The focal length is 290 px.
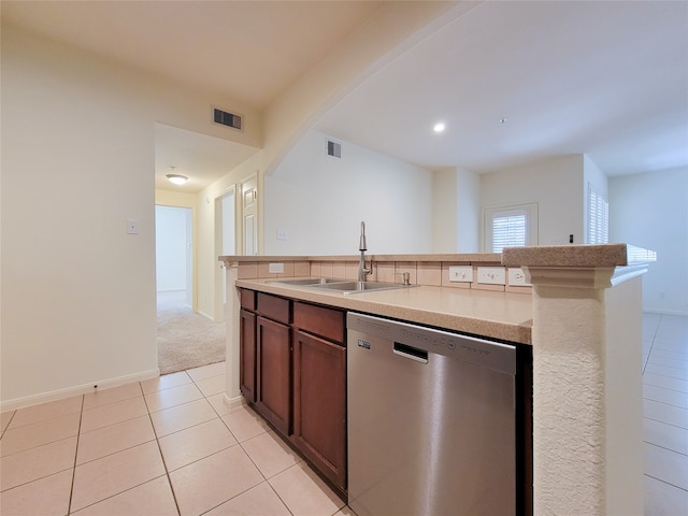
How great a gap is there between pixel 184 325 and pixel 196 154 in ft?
8.30

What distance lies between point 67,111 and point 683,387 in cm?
530

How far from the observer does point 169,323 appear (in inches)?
178

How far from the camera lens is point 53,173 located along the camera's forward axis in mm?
2223

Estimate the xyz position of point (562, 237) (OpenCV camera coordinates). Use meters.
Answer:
(3.56, -0.34, 4.71)

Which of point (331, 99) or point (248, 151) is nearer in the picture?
point (331, 99)

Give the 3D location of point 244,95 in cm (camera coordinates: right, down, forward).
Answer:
(-106, -174, 308)

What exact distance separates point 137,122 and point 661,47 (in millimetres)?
4432

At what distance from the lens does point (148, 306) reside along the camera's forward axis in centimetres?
262

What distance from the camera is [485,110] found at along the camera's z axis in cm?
326

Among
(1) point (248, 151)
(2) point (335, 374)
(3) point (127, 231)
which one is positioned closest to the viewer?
(2) point (335, 374)

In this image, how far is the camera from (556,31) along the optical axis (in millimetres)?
2166

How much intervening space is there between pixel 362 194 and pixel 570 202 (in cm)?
334

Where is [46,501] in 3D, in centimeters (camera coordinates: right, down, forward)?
(-131, 108, 128)

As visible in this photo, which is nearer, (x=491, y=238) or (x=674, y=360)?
(x=674, y=360)

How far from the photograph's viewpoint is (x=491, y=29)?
7.00 feet

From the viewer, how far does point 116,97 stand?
2.50 m

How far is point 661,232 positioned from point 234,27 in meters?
7.40

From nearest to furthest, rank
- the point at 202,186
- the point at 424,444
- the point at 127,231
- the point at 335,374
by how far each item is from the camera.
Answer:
the point at 424,444, the point at 335,374, the point at 127,231, the point at 202,186

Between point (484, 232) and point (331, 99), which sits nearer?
point (331, 99)

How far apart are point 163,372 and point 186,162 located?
99.8 inches

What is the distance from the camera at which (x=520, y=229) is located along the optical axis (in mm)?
5242

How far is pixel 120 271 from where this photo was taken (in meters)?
2.49
